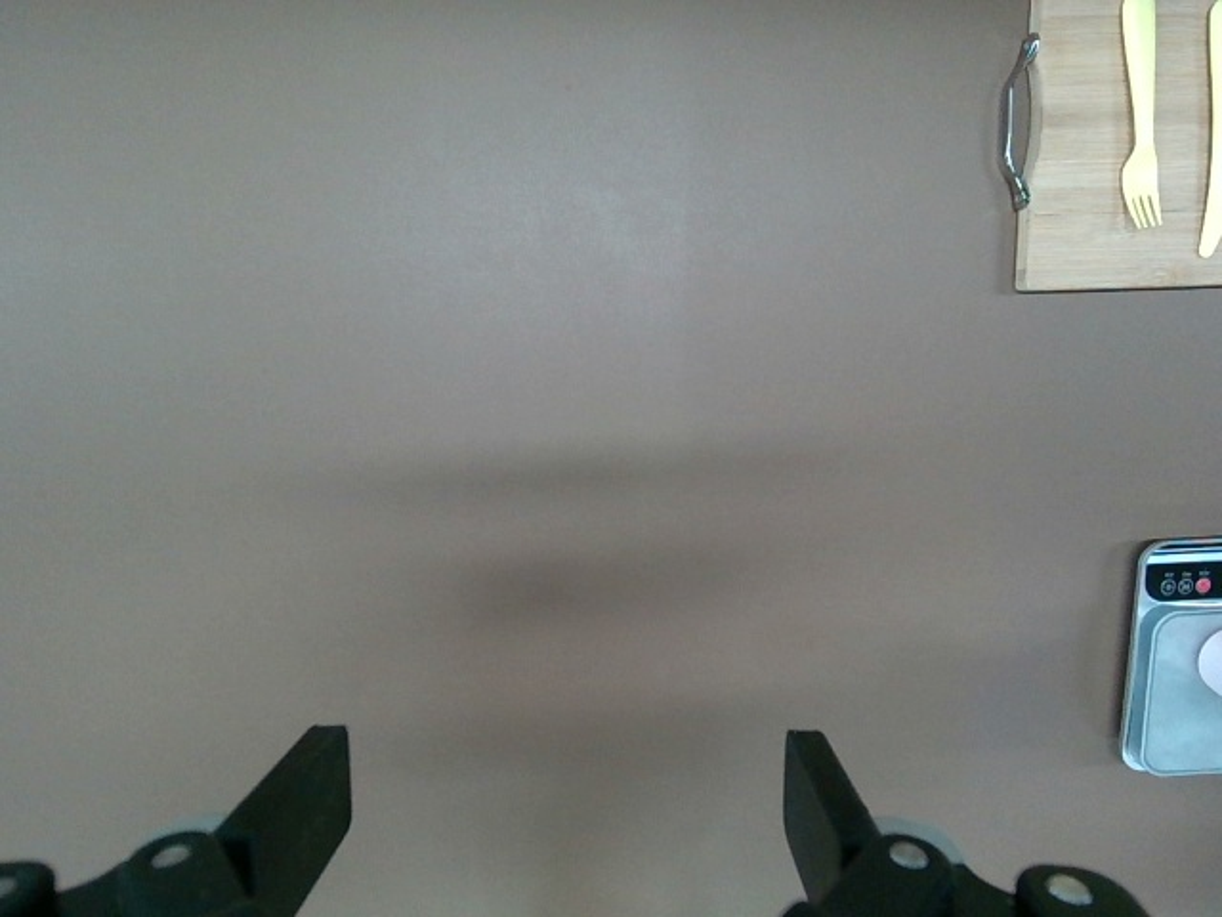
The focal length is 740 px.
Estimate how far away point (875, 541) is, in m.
0.594
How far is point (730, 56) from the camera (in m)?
0.522
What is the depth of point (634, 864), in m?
0.641
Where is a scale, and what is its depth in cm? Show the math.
Pixel: (1173, 692)
Edges: (1171, 541), (1171, 774)
Size in pixels = 774 - 541 = 233 px
True size ≈ 19.7 cm
Depth = focal length * true size / size in pixels = 740 * 19.7 / 233 = 62.6 cm
